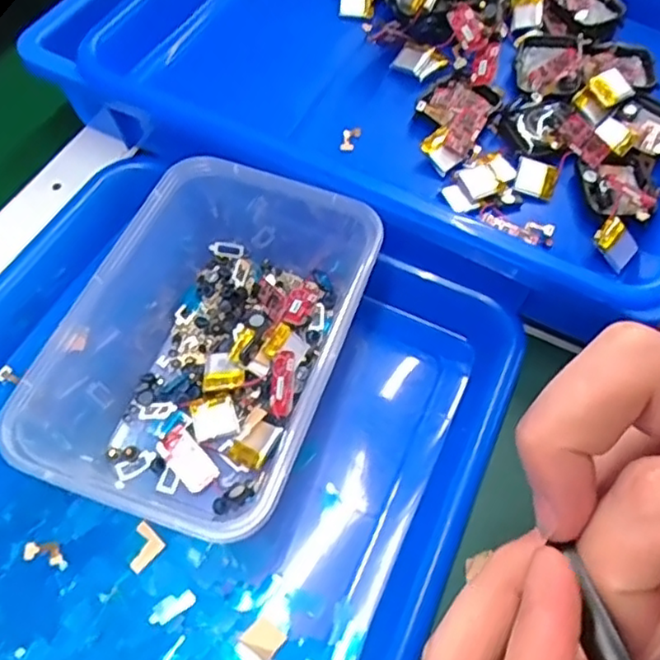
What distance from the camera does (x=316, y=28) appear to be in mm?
392

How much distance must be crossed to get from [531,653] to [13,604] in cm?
23.1

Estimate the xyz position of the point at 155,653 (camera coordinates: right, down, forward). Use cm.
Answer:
(-6.9, 12.8, 27.0)

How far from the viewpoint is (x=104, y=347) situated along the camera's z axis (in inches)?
13.23

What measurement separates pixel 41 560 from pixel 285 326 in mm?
144

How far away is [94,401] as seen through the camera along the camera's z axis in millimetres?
321

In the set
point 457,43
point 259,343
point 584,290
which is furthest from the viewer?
point 457,43

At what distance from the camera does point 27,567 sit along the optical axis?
0.286 meters

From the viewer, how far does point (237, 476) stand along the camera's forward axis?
30.0 cm

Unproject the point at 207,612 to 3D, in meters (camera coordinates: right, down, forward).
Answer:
(-0.050, 0.116, 0.278)

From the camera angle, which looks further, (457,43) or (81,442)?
(457,43)

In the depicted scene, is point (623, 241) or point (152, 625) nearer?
point (152, 625)

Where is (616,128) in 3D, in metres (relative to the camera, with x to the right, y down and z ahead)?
(0.157, -0.110, 0.337)

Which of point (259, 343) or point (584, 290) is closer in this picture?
point (584, 290)

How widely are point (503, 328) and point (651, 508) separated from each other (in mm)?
197

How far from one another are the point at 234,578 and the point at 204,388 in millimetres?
85

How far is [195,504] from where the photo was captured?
0.294 meters

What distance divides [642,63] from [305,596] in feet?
1.145

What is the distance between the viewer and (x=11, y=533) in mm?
293

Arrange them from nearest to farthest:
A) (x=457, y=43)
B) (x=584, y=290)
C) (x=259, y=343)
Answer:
(x=584, y=290) → (x=259, y=343) → (x=457, y=43)

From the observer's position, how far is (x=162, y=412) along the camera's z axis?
1.026 ft

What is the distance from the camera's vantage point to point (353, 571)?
288 mm

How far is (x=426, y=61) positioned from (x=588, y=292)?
0.557 feet
